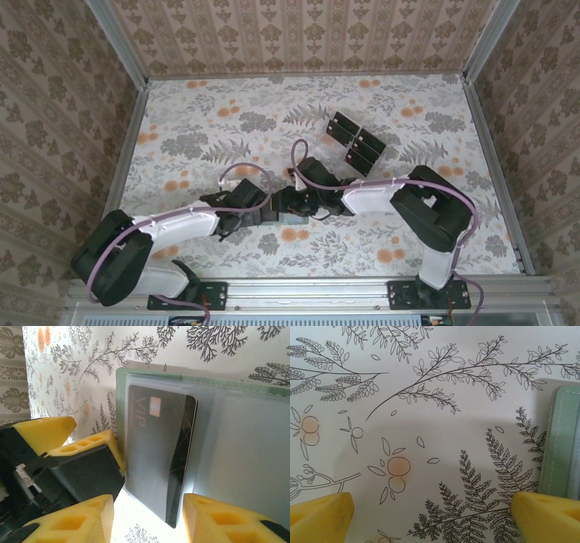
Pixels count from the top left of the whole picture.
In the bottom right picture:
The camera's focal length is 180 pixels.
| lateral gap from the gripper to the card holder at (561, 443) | Right by 2.3 in |
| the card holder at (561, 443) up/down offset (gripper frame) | Up by 1.2 in |
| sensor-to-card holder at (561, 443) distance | 3.3 in |
